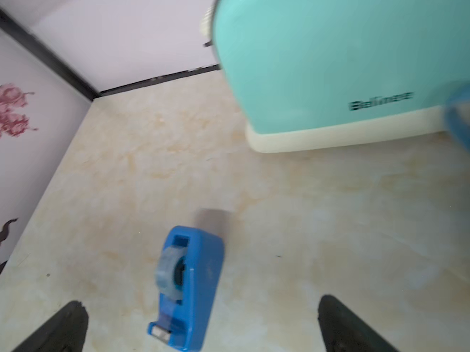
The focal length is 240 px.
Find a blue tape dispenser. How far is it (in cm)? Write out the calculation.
Location: (192, 256)
Edges: (156, 281), (214, 296)
Span in pixels = sqrt((214 - 156)^2 + (296 - 281)^2) = 60 px
Physical span: about 6.8 cm
Depth = focal length * physical span / span in pixels = 240 * 6.8 / 60 = 27.2 cm
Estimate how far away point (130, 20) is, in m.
0.491
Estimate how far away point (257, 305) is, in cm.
24.7
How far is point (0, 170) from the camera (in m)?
0.627
